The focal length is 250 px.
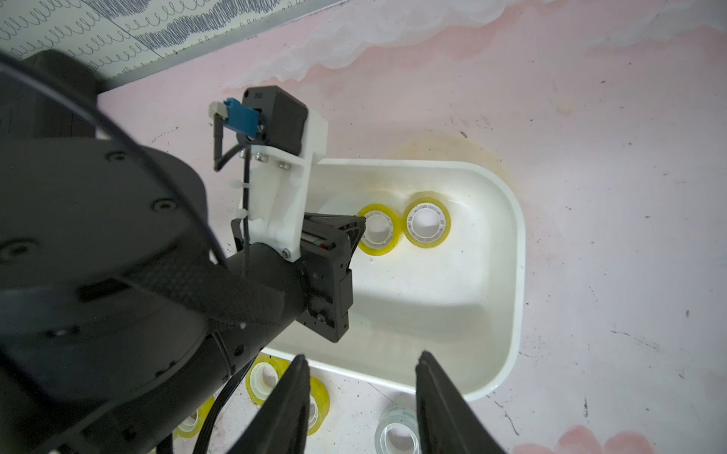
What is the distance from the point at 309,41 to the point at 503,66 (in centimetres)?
23.8

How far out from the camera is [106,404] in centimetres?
8.3

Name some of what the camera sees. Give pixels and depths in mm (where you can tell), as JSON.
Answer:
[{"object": "greyish-white roll", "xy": [393, 416], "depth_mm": 243}, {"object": "storage box", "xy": [520, 243]}]

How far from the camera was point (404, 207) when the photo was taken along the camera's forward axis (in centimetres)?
27.2

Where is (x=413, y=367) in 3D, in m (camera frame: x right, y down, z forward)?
(0.050, 0.124, 0.235)

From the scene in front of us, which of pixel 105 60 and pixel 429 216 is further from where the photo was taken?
pixel 105 60

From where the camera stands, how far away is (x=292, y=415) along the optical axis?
0.07 m

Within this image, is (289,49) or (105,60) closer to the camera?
(289,49)

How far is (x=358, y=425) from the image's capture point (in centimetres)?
26.1

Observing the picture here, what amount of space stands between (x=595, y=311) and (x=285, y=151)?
0.28 meters

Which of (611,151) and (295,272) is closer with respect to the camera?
(295,272)

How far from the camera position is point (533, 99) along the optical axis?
0.25 metres

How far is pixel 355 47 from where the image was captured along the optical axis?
12.45 inches

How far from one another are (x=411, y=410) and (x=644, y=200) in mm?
274

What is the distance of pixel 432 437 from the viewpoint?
0.08 meters

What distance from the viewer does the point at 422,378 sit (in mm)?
87

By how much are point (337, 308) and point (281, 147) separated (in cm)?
9.7

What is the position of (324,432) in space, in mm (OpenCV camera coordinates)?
(-37, 207, 269)
